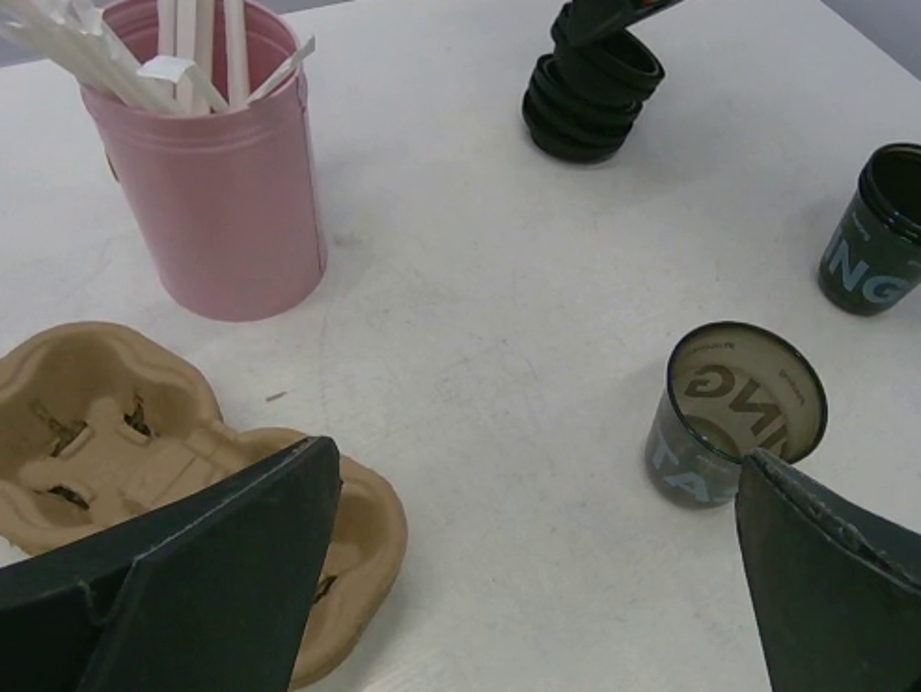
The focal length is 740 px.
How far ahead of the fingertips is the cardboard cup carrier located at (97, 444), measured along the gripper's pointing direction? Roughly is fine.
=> Close to 5 in.
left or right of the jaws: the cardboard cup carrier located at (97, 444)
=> Left, I think.
